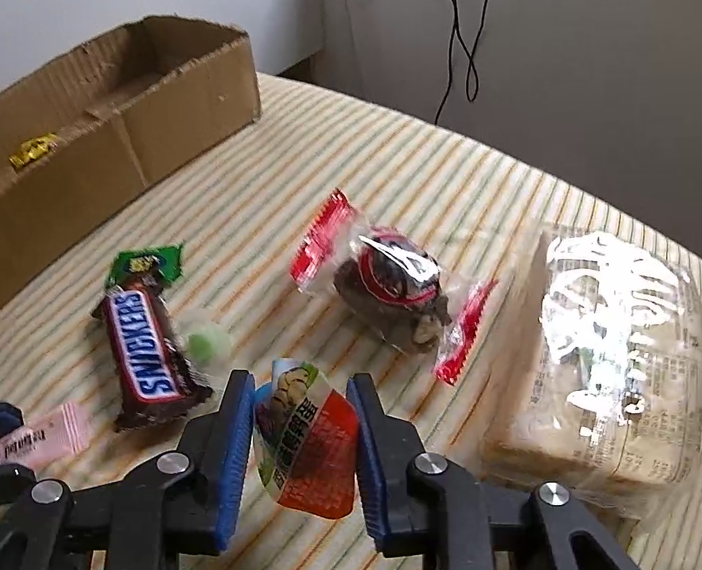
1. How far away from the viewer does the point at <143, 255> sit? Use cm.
~19.3 cm
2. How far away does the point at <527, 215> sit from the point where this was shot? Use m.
~0.215 m
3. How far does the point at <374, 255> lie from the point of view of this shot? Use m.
~0.157 m
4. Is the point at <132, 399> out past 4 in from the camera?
yes
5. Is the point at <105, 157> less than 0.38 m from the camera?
yes
